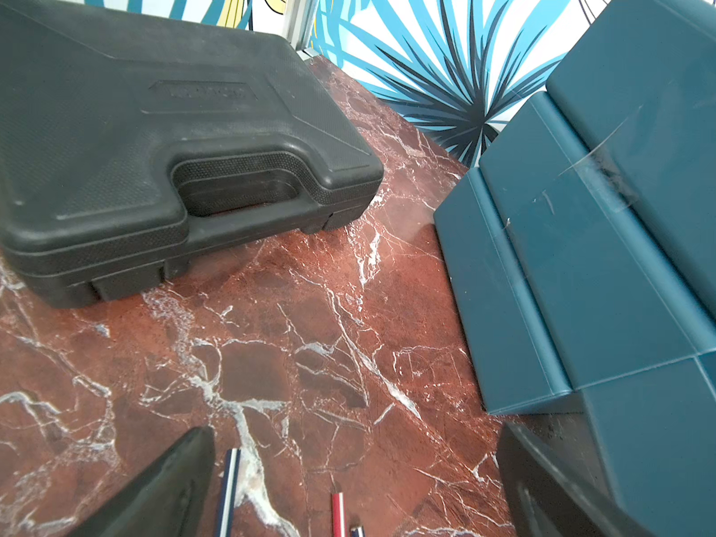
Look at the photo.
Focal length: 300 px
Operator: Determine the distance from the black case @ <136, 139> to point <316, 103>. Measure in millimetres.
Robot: about 143 mm
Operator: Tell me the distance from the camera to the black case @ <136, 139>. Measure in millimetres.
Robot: about 165 mm
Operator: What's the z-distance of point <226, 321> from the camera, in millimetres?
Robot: about 200 mm
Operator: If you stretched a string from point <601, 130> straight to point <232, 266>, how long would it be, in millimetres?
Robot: about 259 mm
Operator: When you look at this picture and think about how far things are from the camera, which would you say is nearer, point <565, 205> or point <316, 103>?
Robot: point <565, 205>
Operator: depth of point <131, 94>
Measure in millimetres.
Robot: about 179 mm
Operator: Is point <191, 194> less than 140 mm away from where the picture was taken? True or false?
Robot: false
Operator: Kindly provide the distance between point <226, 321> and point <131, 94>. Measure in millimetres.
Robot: about 141 mm
